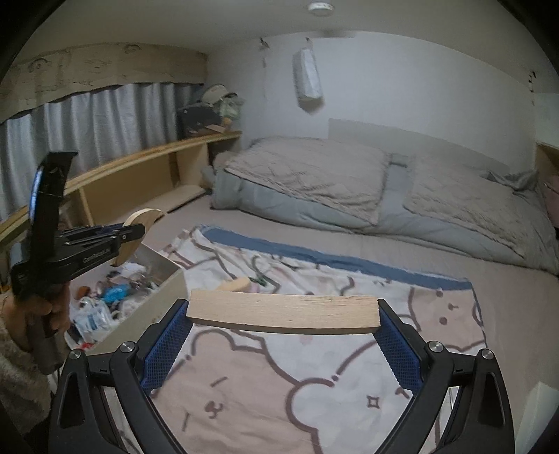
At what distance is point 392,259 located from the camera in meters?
0.648

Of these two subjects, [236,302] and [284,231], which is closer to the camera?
[236,302]

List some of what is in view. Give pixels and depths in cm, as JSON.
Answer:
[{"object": "cartoon-bear blanket", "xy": [314, 384], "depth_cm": 31.1}, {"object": "flat curved pale wood block", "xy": [283, 312], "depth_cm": 9.8}]

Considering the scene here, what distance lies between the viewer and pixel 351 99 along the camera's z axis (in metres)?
0.923

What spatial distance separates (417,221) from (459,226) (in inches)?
7.77

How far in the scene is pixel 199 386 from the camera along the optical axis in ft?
0.974

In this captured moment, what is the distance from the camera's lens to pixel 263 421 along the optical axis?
248mm

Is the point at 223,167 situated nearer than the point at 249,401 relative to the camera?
No

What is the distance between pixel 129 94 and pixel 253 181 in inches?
33.05

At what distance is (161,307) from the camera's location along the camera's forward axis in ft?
1.241

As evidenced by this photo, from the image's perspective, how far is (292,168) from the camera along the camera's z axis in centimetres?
87.8

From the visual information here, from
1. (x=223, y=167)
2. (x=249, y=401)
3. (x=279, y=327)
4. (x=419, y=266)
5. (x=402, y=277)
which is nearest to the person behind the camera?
(x=279, y=327)

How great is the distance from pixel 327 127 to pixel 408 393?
1193 mm

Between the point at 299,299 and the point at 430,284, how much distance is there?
0.577 metres

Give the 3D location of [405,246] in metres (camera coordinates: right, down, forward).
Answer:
(0.464, 0.021, 0.717)

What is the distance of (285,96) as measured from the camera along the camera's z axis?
1.043 metres

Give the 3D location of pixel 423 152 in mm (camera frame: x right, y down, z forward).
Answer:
(753, -468, 889)

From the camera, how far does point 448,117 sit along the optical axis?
0.746 meters
